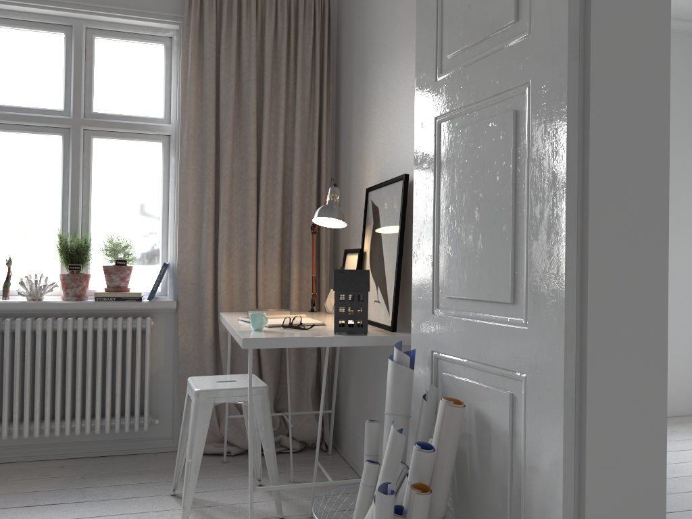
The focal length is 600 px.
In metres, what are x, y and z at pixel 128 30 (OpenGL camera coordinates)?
(-1.21, 1.26, -3.32)

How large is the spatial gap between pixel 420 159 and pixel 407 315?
2.40ft

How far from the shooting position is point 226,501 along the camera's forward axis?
102 inches

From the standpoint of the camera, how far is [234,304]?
3.27m

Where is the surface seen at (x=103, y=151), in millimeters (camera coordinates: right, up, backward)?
(-1348, 590, -3326)

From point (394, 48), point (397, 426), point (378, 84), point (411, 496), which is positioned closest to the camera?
point (411, 496)

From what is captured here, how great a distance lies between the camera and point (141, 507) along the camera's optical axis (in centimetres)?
252

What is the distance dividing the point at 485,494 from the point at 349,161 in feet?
6.79

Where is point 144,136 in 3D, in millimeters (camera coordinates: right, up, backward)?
(-1132, 680, -3363)

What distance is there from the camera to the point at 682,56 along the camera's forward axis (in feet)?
14.0

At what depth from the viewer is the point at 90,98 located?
129 inches

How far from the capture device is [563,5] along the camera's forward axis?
1374mm

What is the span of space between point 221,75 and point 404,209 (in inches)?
60.5

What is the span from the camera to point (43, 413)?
10.2 feet

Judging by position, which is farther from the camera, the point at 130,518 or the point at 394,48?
the point at 394,48

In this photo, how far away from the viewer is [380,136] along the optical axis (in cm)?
278

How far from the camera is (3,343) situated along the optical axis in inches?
119

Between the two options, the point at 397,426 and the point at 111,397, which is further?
the point at 111,397

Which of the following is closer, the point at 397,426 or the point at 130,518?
the point at 397,426

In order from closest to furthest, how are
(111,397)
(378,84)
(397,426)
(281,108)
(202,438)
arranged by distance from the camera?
(397,426) < (202,438) < (378,84) < (111,397) < (281,108)

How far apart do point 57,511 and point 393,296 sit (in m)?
1.64

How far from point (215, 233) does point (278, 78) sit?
943 millimetres

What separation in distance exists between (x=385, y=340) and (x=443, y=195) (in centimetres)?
63
